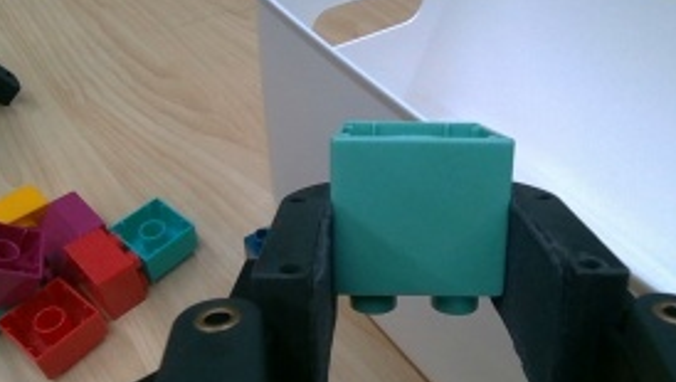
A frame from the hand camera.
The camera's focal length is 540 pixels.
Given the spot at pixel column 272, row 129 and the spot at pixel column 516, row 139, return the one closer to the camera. spot at pixel column 272, row 129
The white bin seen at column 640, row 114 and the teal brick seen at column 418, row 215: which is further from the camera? white bin
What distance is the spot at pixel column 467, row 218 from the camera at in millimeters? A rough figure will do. 92
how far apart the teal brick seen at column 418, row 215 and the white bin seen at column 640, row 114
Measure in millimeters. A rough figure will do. 253
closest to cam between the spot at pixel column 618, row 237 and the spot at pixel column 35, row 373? spot at pixel column 35, row 373
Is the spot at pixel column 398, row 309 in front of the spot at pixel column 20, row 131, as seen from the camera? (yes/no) Yes.
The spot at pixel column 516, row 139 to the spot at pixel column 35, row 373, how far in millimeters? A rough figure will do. 305
